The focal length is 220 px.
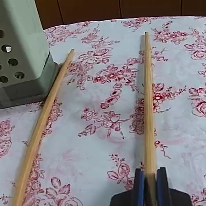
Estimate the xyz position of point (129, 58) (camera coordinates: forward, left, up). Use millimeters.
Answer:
(216, -25, 45)

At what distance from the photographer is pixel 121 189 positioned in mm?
122

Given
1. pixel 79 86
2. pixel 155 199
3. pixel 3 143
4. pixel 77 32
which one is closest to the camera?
pixel 155 199

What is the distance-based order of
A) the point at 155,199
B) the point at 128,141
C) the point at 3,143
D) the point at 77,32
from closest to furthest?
the point at 155,199, the point at 128,141, the point at 3,143, the point at 77,32

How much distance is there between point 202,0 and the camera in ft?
3.703

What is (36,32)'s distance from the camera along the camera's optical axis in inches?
7.20

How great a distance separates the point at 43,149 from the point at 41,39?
101 mm

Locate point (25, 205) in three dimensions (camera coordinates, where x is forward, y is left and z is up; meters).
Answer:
(0.125, 0.054, -0.064)

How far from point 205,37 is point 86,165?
0.649 ft

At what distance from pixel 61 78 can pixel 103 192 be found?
0.122m

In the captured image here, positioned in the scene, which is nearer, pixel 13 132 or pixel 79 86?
pixel 13 132

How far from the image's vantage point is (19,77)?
0.599 ft

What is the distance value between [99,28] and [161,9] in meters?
1.101

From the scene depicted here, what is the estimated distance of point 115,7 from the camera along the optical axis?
48.83 inches

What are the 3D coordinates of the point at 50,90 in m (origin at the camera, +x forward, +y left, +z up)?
(0.197, 0.049, 0.012)

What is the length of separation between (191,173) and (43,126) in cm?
11.5

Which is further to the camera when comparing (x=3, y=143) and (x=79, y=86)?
(x=79, y=86)

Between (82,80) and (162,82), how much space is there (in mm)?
74

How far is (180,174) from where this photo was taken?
120 millimetres

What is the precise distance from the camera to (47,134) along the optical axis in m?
0.165

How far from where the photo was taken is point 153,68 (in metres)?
0.198

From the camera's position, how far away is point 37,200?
0.127 meters

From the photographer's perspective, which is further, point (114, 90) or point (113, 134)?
point (114, 90)
